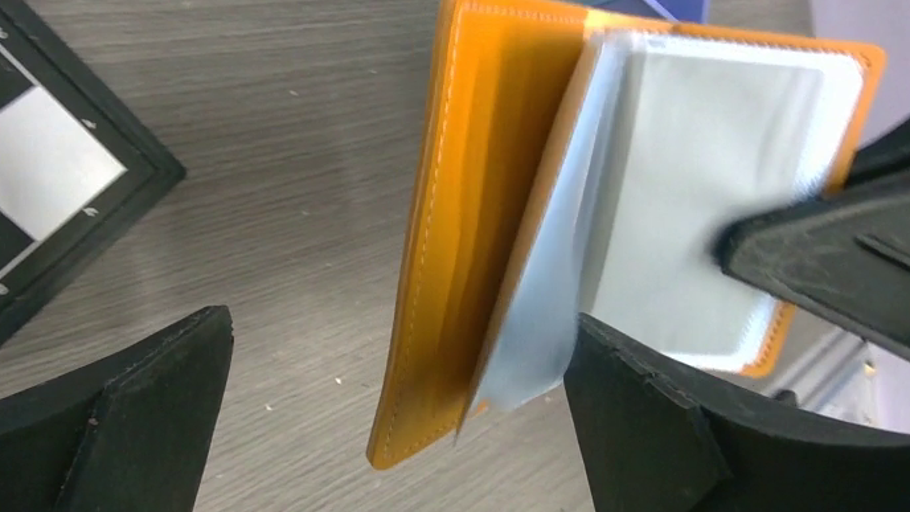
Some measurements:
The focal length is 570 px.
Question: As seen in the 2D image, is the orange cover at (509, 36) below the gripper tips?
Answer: No.

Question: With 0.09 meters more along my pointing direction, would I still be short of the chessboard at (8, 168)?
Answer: no

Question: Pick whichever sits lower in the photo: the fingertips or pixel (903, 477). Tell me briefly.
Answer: Pixel (903, 477) is lower in the photo.

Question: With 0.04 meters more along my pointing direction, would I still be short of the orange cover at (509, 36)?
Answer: no

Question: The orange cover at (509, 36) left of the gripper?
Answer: no

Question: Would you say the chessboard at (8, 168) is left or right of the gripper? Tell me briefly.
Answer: In this image, the chessboard at (8, 168) sits on the gripper's left.

